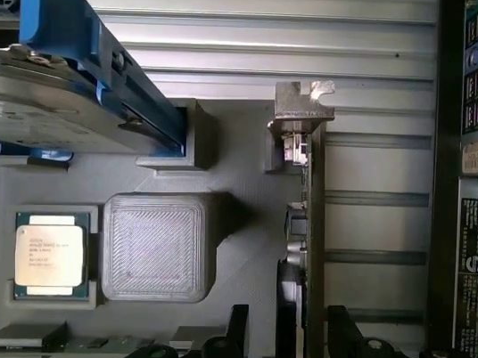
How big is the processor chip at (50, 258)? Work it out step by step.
Real size: about 4.2 cm
Edge pixels: (15, 257), (83, 259)
Size in pixels = sqrt((83 - 15)^2 + (259 - 257)^2) = 68 px
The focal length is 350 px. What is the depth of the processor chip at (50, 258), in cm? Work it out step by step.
Distance = focal length * real size / size in pixels = 350 * 4.2 / 68 = 21.6 cm
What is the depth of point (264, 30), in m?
0.241
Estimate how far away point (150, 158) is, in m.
0.194
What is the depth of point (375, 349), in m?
0.097
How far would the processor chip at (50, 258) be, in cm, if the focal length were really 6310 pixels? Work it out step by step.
Distance = focal length * real size / size in pixels = 6310 * 4.2 / 68 = 389.7 cm
